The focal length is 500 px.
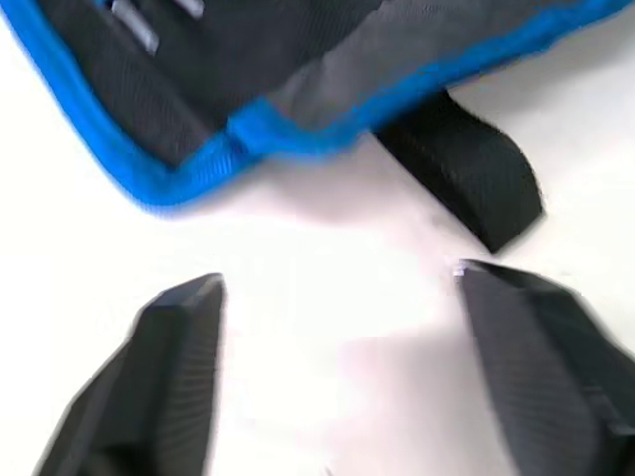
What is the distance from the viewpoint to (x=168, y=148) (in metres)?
0.14

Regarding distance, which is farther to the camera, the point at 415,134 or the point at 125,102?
the point at 125,102

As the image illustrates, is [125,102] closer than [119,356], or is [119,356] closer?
[119,356]

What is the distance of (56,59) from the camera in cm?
15.9

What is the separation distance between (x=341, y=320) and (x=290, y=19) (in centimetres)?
8.2

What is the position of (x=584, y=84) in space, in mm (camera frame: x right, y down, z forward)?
(59, -34, 112)

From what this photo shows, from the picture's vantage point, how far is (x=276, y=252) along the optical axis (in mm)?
122

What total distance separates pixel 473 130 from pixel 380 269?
0.04 meters

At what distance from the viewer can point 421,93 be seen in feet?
0.36

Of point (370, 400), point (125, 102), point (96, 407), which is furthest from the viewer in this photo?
point (125, 102)

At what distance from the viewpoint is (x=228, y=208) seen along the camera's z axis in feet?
0.43

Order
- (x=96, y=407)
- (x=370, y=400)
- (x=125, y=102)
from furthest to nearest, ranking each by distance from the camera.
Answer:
(x=125, y=102) → (x=370, y=400) → (x=96, y=407)

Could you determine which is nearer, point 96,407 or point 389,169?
point 96,407

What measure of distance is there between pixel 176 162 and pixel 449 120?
2.81 inches

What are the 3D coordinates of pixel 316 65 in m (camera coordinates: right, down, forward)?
(0.000, -0.043, 0.123)

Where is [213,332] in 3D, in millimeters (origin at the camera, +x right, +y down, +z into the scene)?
(-18, 16, 84)

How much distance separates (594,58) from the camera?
11.2 cm

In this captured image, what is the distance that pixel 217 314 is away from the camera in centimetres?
8.8

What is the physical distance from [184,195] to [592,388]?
99 millimetres

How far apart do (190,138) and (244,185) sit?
20 mm

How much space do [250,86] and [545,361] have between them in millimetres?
100

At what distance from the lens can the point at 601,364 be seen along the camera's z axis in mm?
67

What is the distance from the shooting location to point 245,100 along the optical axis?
13.3 centimetres
